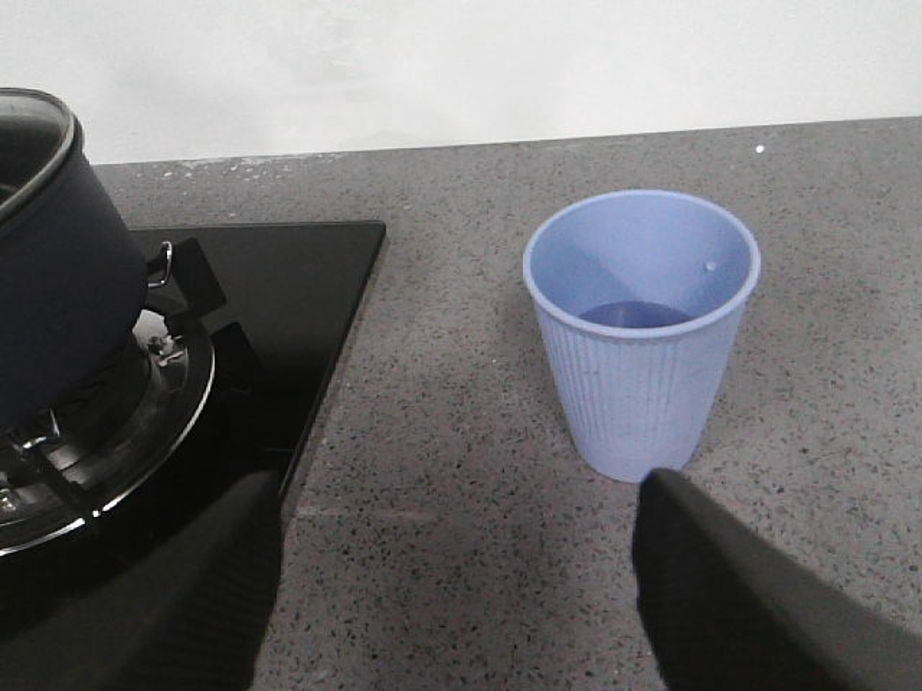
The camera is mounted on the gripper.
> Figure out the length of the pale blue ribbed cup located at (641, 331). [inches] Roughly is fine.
approximately 4 in
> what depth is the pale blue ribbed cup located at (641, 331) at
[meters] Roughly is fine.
approximately 0.23 m
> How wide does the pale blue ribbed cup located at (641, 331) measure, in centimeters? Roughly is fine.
approximately 7 cm
